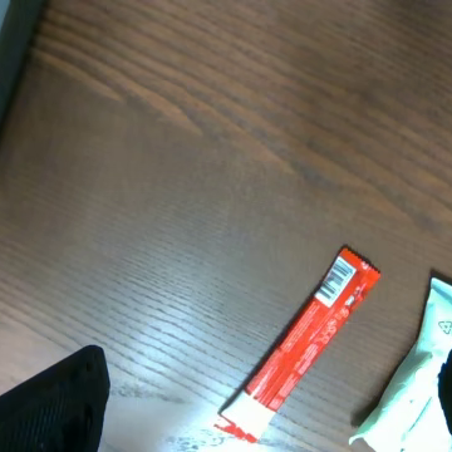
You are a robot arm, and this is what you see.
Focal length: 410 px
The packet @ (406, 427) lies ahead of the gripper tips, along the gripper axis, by 11.4cm.
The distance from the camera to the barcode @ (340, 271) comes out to 28.4cm.
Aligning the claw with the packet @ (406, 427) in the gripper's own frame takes 9.1cm right and 16.7cm down.
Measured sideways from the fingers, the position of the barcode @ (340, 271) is 4.9cm right.
